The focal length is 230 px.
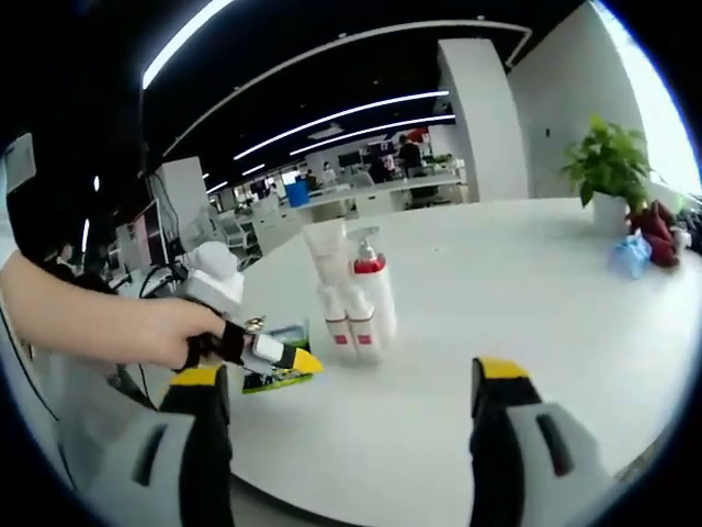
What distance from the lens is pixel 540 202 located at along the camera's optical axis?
784mm

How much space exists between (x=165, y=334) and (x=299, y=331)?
26.3cm

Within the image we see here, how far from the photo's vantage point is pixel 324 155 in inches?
211.87

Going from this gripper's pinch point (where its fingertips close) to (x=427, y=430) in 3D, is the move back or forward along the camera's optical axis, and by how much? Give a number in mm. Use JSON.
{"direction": "forward", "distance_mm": 45}

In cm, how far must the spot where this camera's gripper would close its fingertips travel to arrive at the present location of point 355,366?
18.3

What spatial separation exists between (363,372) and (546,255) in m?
0.49

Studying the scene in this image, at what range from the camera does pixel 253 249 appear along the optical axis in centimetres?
351.7

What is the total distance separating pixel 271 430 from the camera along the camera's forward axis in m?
0.20

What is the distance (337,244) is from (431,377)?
20.2 centimetres

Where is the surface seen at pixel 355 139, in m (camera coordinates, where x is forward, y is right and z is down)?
(5.365, 0.176, -3.158)

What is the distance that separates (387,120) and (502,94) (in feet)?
13.00

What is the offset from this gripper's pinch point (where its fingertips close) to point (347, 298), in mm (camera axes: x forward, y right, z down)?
(127, -14, -15)

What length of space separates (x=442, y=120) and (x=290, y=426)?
674.7 cm

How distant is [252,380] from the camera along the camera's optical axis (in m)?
0.29

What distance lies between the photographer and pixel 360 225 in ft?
3.49

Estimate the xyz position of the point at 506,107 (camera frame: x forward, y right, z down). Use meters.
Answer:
(1.660, 1.750, -1.726)

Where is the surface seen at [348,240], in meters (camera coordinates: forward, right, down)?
(0.286, -0.001, -0.026)

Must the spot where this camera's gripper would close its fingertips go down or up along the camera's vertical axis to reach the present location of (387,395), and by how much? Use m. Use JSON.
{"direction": "down", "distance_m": 0.099}

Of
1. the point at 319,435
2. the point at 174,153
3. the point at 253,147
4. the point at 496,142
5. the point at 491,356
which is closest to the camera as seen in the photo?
the point at 319,435

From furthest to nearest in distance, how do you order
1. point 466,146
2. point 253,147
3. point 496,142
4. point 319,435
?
point 253,147
point 466,146
point 496,142
point 319,435

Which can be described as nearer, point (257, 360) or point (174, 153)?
point (257, 360)

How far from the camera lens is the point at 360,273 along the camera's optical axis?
28.1 cm

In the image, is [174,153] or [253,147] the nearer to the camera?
[174,153]

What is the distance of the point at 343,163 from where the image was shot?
5195 mm

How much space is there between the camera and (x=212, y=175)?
191.18 inches

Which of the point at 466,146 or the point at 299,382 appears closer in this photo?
the point at 299,382
